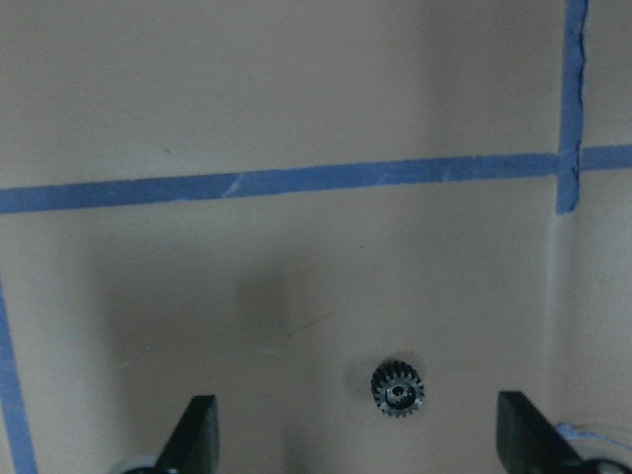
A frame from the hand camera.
> Is it the surface at (x=214, y=403) or the surface at (x=503, y=239) that's farther from the camera?
The surface at (x=503, y=239).
> Depth estimate for the surface at (x=309, y=359), please. A rough figure will do. Don't use digits.
Twenty centimetres.
> Based on this photo, what's the distance between the surface at (x=275, y=367) and the surface at (x=503, y=239)? A rough figure will do. Don't use digits.
Eleven centimetres.
> How far from the camera would you say the surface at (x=275, y=367) is? A rough figure will do. Don't use digits.
Twenty centimetres.
> Estimate the extra distance from the camera to the surface at (x=359, y=269) compared with the surface at (x=211, y=405). A rough figure will do. Don't use digits.
Five centimetres.
